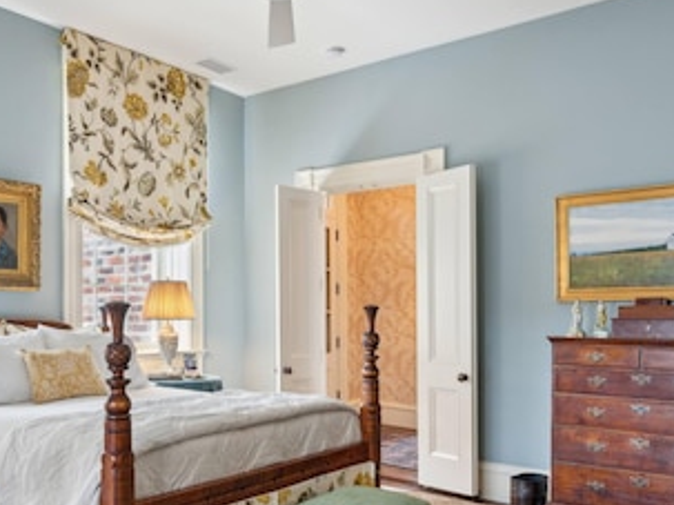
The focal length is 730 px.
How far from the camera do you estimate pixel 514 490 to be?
457cm

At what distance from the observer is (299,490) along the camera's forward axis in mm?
3309

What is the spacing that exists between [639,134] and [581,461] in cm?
199

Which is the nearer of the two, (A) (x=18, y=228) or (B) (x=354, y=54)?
(A) (x=18, y=228)

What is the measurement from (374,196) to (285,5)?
16.0ft

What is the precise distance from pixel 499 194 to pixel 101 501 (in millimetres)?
3595

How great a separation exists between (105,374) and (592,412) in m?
2.80

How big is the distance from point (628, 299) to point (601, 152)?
3.06 feet

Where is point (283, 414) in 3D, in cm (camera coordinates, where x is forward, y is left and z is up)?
(330, 25, -74)

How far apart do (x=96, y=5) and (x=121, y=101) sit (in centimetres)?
87

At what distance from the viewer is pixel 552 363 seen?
4.51 meters

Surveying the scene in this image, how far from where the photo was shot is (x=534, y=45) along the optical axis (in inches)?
201

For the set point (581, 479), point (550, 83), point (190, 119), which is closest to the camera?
point (581, 479)

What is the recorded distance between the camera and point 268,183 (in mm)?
6424

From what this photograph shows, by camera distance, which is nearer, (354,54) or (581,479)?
(581,479)

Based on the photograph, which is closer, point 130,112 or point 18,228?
point 18,228

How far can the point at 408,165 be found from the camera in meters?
5.59

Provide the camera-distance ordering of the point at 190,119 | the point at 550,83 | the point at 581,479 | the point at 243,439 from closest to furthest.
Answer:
the point at 243,439 < the point at 581,479 < the point at 550,83 < the point at 190,119

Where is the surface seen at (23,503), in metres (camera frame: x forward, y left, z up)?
(2.65, 1.21, -0.97)

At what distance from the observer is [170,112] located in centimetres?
580

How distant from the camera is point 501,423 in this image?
5.09 m

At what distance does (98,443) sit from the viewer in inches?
102

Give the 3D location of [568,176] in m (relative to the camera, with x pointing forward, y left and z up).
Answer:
(4.95, -1.46, 0.47)
